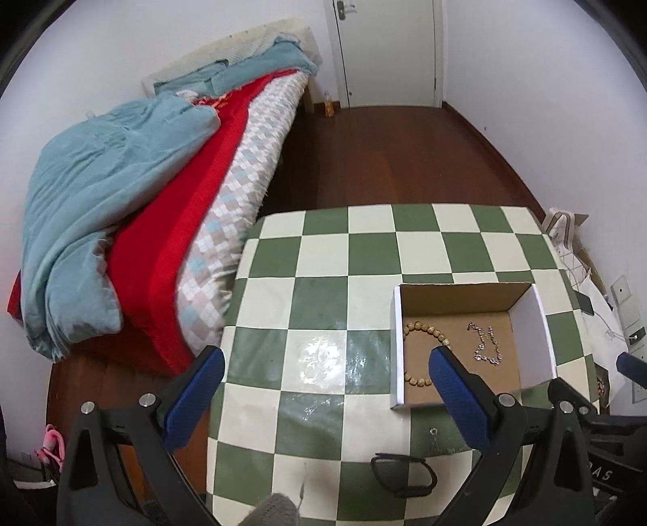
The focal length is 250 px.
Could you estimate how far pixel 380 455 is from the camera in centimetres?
20.6

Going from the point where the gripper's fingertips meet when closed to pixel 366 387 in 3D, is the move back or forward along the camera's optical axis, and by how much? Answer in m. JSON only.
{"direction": "forward", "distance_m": 0.128}

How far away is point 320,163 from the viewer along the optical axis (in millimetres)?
1321

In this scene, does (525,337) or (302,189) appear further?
(302,189)

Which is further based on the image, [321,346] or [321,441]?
[321,346]

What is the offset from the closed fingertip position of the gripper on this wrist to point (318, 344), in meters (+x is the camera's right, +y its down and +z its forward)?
(-0.008, 0.051, 0.165)

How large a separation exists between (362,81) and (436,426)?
227.7 centimetres

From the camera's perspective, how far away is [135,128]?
1.751 feet

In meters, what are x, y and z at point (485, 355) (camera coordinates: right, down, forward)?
(0.199, 0.101, 0.249)

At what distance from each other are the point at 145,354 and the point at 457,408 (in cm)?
57.9

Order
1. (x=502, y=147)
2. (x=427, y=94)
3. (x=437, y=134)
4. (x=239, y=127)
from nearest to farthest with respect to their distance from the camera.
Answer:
(x=239, y=127) < (x=502, y=147) < (x=437, y=134) < (x=427, y=94)

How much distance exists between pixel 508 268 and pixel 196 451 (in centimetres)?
99.2

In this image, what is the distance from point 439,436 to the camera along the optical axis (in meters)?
0.211

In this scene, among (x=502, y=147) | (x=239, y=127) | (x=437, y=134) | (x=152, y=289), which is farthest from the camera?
(x=437, y=134)

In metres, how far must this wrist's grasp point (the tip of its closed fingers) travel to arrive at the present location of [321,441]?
0.179

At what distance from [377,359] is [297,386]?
0.328 feet

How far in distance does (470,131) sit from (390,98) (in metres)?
0.774

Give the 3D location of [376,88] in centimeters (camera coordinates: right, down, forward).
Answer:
(43.4, -159.5, 165.3)

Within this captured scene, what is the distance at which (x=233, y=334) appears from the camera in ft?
1.043

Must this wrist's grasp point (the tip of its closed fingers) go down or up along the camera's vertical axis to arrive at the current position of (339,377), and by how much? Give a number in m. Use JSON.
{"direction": "down", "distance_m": 0.084}

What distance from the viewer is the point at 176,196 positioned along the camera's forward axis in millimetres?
459

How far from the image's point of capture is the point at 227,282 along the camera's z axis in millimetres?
397

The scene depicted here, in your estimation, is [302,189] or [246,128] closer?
[246,128]

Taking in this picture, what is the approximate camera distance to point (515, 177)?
994 mm

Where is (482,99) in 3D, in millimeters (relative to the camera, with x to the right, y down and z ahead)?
(1031, -1150, 1080)

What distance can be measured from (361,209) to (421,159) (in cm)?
110.9

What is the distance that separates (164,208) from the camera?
0.438m
